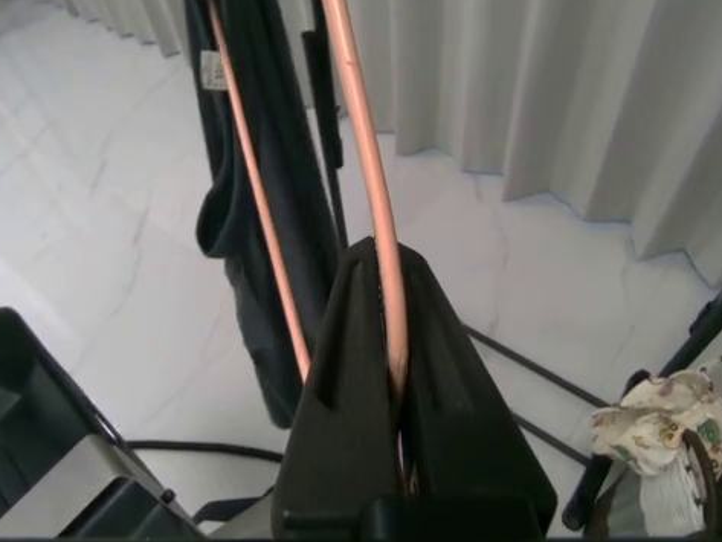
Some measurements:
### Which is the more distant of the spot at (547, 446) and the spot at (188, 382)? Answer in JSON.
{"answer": "spot at (188, 382)"}

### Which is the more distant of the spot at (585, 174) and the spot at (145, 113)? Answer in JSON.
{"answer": "spot at (145, 113)"}

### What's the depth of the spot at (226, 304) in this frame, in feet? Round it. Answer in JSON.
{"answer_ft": 5}

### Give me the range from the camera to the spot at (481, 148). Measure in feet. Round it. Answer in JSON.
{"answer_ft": 5}

